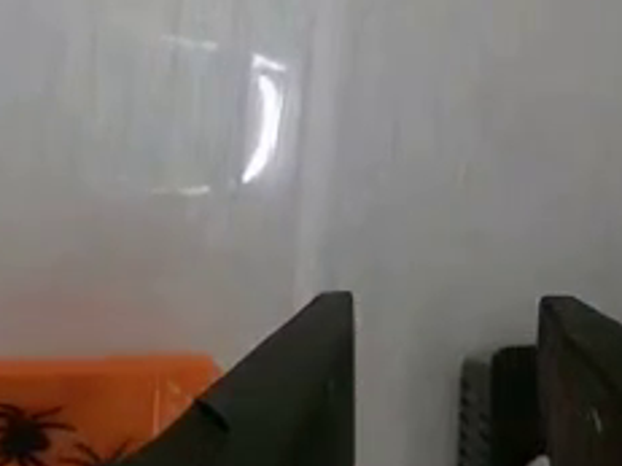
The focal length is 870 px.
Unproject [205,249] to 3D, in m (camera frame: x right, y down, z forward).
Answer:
(-0.039, 0.006, 0.339)

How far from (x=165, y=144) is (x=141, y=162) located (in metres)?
0.011

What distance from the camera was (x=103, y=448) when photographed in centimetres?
32.7

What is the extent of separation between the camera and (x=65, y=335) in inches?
12.87

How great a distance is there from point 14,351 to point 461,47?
8.35 inches

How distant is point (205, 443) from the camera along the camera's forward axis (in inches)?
2.73

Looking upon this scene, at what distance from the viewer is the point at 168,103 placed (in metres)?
0.331

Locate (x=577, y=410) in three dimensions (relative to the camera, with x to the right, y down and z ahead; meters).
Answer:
(0.028, 0.018, 0.090)

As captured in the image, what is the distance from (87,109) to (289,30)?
0.083 meters

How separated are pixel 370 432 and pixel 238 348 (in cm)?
6.6

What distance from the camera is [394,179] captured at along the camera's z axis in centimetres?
35.9

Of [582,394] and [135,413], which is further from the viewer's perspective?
[135,413]

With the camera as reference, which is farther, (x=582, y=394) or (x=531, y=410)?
(x=531, y=410)

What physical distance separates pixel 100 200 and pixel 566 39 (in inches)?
8.29

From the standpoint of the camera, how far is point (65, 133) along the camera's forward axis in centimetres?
32.2

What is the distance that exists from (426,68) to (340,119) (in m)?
0.044

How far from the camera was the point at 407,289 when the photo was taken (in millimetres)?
363

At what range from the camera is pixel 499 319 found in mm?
376

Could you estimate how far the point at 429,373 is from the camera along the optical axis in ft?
1.209

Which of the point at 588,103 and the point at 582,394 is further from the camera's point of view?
the point at 588,103

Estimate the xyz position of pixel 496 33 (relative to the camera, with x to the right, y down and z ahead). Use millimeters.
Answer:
(80, -86, 367)
